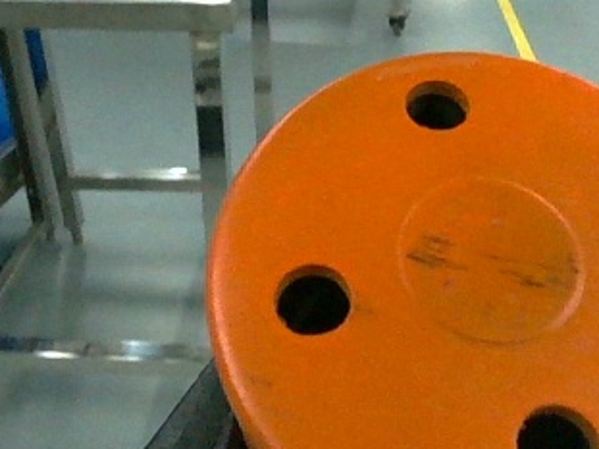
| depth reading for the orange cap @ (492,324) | 63 mm |
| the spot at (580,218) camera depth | 64 mm |
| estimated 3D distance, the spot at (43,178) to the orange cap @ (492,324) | 1808 mm |
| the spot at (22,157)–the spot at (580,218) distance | 1799 mm |
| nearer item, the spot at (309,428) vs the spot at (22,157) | the spot at (309,428) |
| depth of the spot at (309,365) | 65 mm |
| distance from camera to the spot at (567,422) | 64 mm |
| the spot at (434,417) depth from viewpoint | 63 mm |
